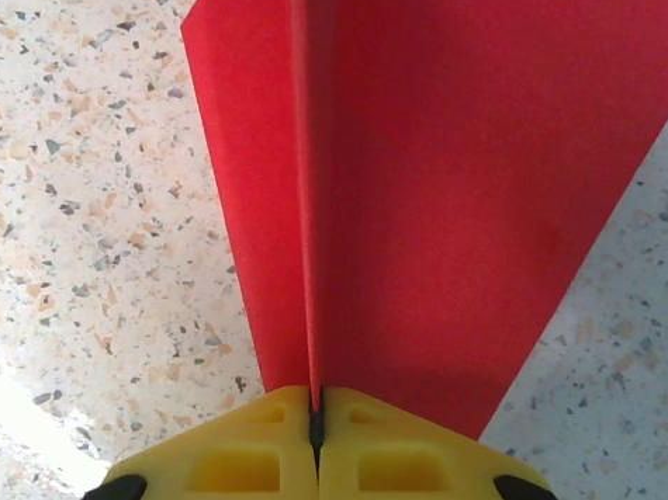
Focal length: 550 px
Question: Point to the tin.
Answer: Tin not found.

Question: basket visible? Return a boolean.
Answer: False

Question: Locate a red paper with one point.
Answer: column 477, row 125

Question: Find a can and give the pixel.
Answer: Not in view.

